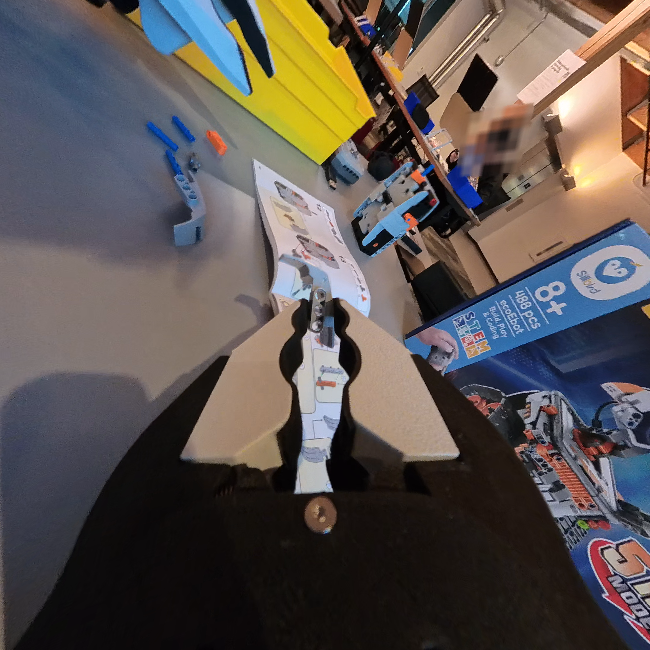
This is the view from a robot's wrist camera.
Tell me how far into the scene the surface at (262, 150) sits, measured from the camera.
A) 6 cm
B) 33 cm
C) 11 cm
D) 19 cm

B

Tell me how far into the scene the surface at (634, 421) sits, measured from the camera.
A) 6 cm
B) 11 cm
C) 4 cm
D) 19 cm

D

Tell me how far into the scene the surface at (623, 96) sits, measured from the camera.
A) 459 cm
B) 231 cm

A

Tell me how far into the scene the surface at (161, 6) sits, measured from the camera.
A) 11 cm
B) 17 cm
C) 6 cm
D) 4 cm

B

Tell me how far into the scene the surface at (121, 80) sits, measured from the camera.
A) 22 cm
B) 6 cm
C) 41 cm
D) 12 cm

A

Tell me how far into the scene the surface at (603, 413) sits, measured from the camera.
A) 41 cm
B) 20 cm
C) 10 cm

B

